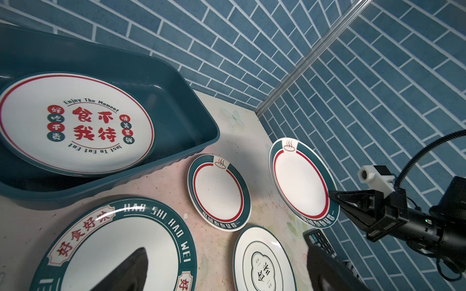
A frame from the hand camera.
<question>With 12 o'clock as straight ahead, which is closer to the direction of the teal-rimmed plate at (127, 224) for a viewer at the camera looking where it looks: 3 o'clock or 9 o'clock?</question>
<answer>9 o'clock.</answer>
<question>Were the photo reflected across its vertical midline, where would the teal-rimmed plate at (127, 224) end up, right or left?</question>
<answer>Right.</answer>
